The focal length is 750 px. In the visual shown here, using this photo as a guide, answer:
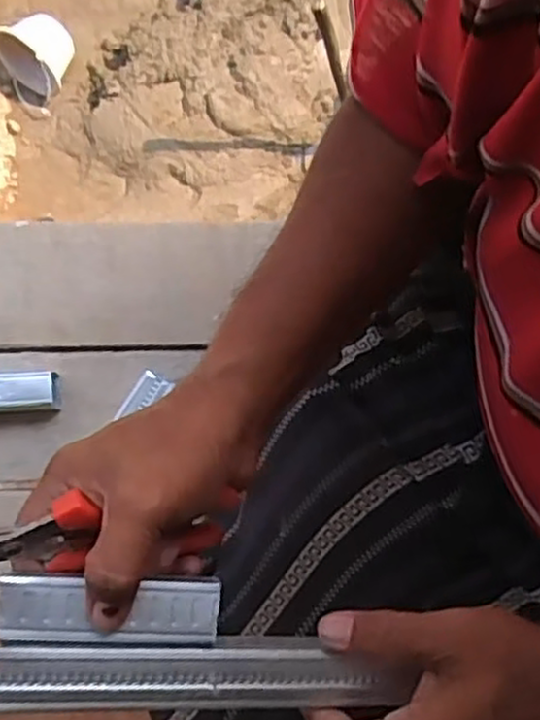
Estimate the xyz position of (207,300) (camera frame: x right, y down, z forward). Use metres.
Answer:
(-0.053, -0.051, 0.638)

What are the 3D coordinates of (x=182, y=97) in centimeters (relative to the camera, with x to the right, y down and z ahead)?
(-27.9, -83.4, 236.5)

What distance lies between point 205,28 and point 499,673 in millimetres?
2369

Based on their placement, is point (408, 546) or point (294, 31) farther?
point (294, 31)

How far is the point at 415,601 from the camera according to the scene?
0.51 meters

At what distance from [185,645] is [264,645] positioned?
42 millimetres

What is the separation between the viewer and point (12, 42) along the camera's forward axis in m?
2.34

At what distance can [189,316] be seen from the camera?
63.9 centimetres

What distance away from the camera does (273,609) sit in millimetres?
517

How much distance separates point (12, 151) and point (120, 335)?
203.2 centimetres

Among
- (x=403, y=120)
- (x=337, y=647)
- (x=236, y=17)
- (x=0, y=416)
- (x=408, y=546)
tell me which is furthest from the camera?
(x=236, y=17)

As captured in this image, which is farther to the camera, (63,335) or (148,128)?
(148,128)

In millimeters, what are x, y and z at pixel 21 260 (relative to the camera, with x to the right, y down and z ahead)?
(-218, -87, 660)

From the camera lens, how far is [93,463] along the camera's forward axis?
1.189 ft

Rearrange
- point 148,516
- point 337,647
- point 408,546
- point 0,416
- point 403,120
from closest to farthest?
point 148,516, point 337,647, point 403,120, point 408,546, point 0,416

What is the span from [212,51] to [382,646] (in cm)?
231.2

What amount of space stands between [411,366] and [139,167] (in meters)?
2.07

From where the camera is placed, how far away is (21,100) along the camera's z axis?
2450 mm

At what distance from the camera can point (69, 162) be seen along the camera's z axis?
243.7cm

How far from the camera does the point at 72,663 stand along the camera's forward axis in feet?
1.16

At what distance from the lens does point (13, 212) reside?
2327 mm

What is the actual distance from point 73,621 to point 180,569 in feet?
0.21

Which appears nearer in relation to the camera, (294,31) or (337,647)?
(337,647)
